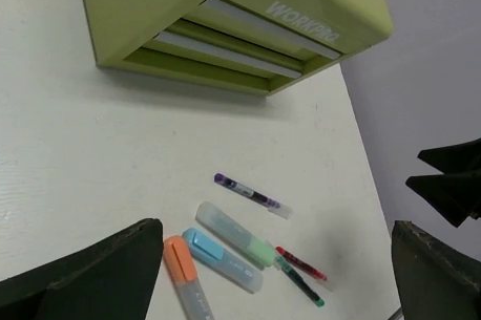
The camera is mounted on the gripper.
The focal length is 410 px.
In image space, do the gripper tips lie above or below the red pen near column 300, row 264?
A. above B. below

A

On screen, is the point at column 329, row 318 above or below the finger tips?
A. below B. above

A

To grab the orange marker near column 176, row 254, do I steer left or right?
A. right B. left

B

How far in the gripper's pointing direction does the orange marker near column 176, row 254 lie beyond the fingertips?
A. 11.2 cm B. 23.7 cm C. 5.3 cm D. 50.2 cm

A

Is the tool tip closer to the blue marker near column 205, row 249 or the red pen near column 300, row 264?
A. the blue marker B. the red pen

A

